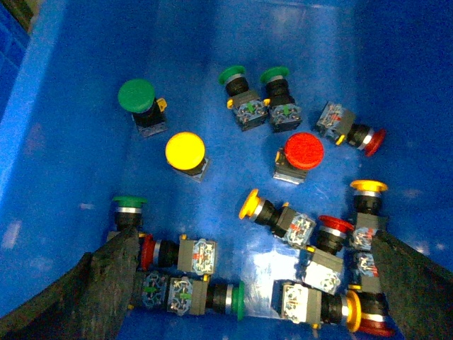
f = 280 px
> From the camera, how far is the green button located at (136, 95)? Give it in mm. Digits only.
285
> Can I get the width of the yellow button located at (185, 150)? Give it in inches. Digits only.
1.5
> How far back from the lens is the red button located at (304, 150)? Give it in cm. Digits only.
27.5
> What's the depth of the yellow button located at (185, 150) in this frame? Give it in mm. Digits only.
272
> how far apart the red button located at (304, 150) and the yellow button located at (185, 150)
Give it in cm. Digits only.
11.4
